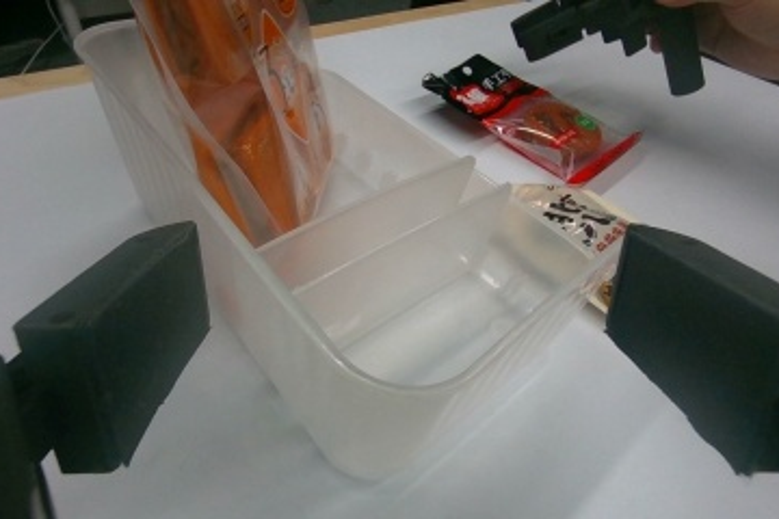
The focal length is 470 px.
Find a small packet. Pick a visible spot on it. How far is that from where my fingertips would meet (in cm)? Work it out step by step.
Where the fingertips would meet: at (399, 239), depth: about 10.8 cm
Small packet: at (548, 130), depth: about 34.3 cm
Ahead = object depth - fingertip depth = 34.3 - 10.8 = 23.5 cm
Right of the fingertips: about 12.0 cm
Down from the fingertips: about -9.0 cm
Straight-line distance = sqrt(ahead^2 + right^2 + down^2) = sqrt(23.5^2 + 12.0^2 + (-9.0)^2) = 27.9 cm
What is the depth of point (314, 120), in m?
0.26
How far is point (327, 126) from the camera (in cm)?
28.7
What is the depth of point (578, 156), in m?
0.34
